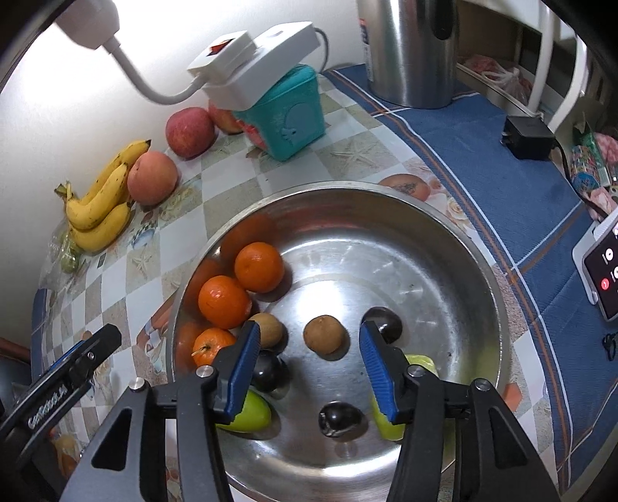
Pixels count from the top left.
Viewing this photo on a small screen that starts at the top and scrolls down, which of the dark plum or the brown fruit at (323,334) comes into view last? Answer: the dark plum
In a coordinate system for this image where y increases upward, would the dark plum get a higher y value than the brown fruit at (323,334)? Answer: no
